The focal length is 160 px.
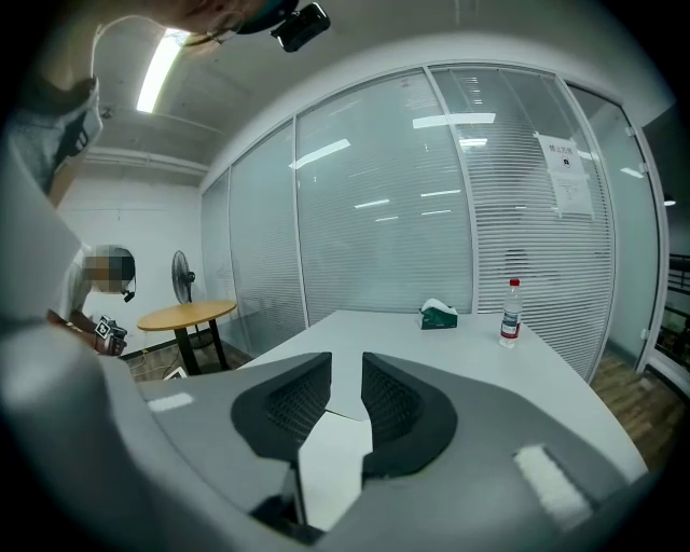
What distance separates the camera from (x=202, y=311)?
3.874 feet

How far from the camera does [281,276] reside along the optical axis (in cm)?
126.8

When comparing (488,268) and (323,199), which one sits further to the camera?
(323,199)

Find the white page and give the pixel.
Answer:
(330,452)

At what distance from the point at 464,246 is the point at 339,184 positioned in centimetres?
80.2

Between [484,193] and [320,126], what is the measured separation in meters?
1.167

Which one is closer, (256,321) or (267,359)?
(267,359)

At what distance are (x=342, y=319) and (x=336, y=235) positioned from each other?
20.07 inches

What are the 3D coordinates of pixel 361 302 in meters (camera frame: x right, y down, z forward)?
(0.083, 0.169, 0.984)

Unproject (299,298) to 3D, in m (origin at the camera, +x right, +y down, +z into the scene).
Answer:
(-0.373, 0.179, 1.209)

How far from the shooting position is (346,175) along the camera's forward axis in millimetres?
925

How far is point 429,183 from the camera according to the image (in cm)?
73.1

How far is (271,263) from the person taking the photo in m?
1.313

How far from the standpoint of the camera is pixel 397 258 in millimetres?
860

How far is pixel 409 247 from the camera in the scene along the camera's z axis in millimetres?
825

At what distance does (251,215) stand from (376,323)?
146.5cm

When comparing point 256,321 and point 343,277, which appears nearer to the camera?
point 343,277

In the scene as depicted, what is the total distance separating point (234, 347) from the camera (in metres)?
2.003
